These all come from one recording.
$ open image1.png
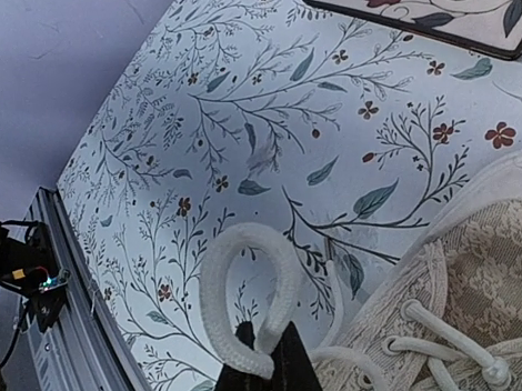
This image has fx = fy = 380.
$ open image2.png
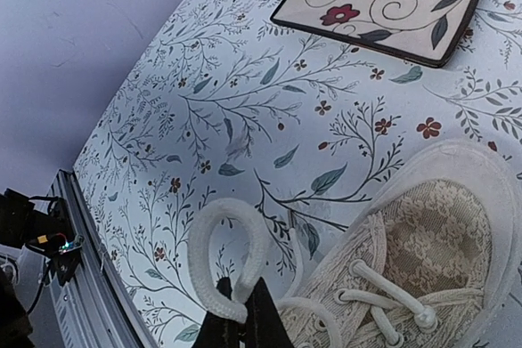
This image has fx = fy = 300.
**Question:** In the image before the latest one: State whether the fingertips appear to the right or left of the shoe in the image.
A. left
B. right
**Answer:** A

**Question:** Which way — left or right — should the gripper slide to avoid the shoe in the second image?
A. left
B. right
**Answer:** A

